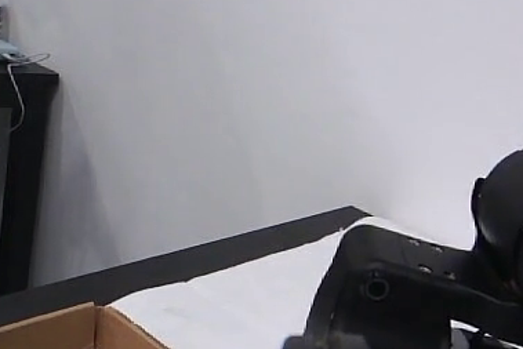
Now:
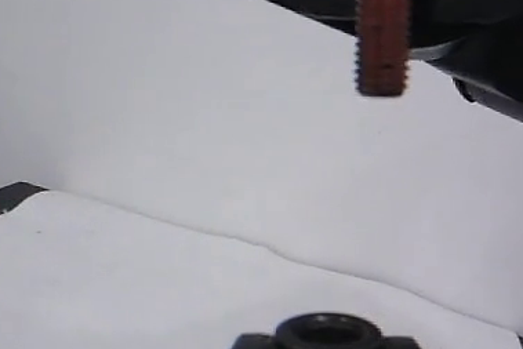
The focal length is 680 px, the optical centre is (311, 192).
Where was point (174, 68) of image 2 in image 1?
[504, 114]
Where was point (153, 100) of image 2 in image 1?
[479, 142]
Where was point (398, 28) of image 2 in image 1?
moved
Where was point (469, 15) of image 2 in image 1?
moved
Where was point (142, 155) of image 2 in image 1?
[461, 193]
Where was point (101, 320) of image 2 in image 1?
hidden
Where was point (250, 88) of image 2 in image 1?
out of view
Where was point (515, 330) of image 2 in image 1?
out of view
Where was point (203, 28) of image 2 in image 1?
out of view
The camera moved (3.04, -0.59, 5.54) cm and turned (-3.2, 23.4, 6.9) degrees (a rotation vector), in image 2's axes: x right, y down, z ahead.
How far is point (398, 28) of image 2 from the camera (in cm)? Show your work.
Same point in image 1: it moved, so can't triangulate
Estimated depth ≈ 11.2 cm
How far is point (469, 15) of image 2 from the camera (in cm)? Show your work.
Same point in image 1: it moved, so can't triangulate
Estimated depth ≈ 16.3 cm
